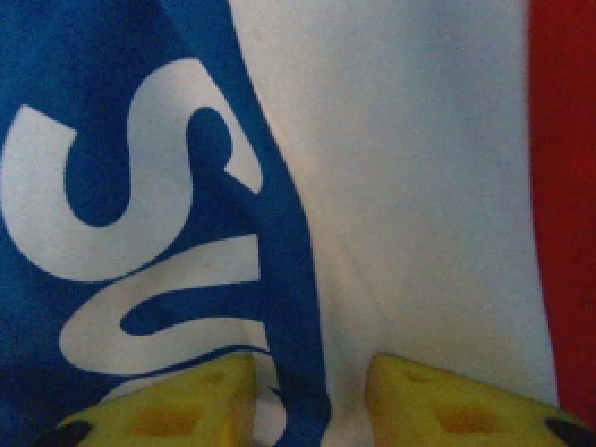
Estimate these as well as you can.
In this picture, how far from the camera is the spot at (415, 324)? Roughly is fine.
8 cm
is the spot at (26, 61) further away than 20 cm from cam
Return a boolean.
False
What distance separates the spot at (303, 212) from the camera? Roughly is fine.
8 cm
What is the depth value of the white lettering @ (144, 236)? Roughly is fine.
9 cm
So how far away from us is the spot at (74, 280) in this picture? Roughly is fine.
9 cm
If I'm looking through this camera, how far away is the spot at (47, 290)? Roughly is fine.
9 cm
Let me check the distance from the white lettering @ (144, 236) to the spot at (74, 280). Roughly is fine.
2 cm
